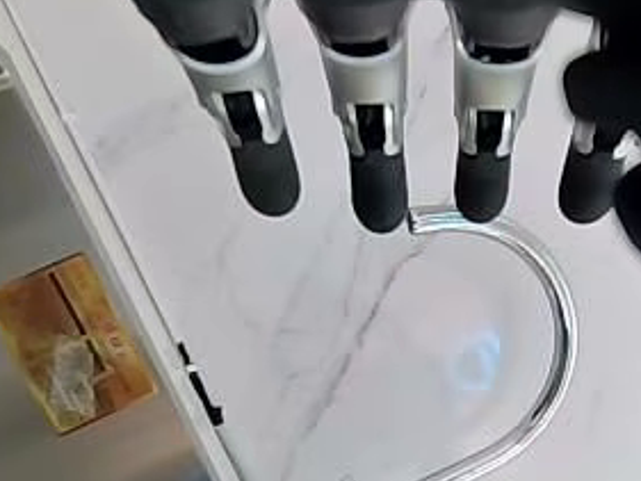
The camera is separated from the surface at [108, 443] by 54.0 centimeters.
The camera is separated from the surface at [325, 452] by 64.4 centimeters.
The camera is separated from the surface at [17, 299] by 55.3 centimeters.
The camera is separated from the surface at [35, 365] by 54.7 centimeters.
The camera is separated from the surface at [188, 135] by 68.2 centimeters.
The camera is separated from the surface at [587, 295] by 65.7 centimeters.
